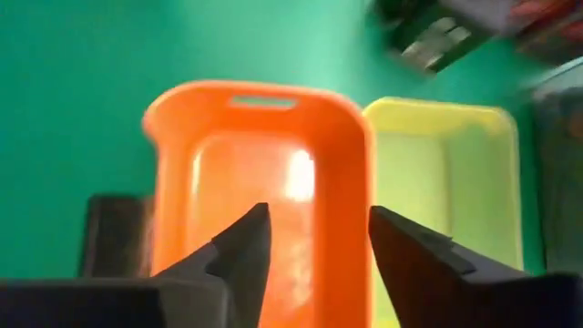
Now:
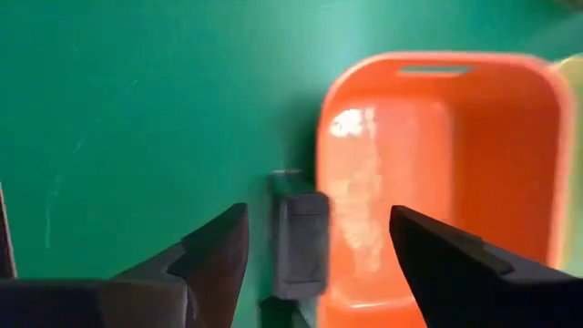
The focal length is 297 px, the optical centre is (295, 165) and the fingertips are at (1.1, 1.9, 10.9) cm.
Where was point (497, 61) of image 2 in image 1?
[309, 94]
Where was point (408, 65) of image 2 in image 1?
[233, 95]
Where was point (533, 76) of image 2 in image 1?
[340, 108]
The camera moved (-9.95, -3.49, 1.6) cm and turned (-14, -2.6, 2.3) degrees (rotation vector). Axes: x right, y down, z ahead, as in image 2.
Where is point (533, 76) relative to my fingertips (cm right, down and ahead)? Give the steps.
In image 1: (340, 108)
Lens distortion: small
Corrected for the turn = (340, 108) rotated by (14, 2.6, -2.3) degrees = (354, 24)
Parallax in x = 354 - 533 = -179 px
Pixels from centre = 354 - 295 = 59 px
Depth = (focal length * move right - pixels from centre * move ahead) / parallax = (297 * (-9.95) - 59 * 1.6) / (-179) = (-2955.15 - 94.4) / (-179) = -3049.55 / (-179) = 17.0 cm
Right of the camera ≈ 13.8 cm
Down from the camera ≈ -5.2 cm
Offset = (right, down, depth) - fingertips = (13.8, -5.2, 17.0) - (1.1, 1.9, 10.9) = (12.7, -7.1, 6.1) cm
Is that point where the fingertips would close? no
